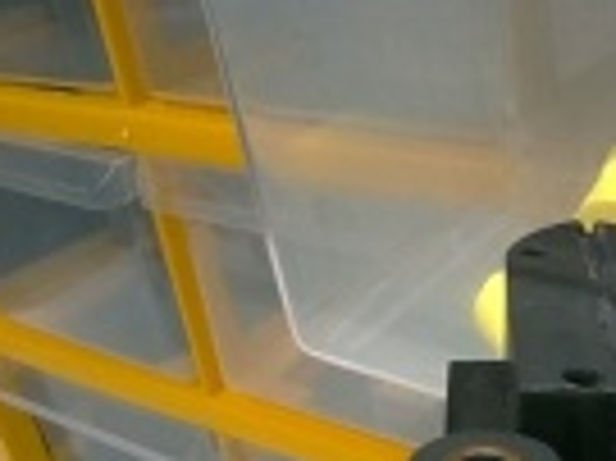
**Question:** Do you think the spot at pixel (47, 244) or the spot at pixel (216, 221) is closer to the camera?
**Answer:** the spot at pixel (216, 221)

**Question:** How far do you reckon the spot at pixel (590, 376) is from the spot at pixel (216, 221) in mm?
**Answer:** 188 mm

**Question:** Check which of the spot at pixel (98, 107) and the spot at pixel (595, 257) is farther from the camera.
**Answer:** the spot at pixel (98, 107)

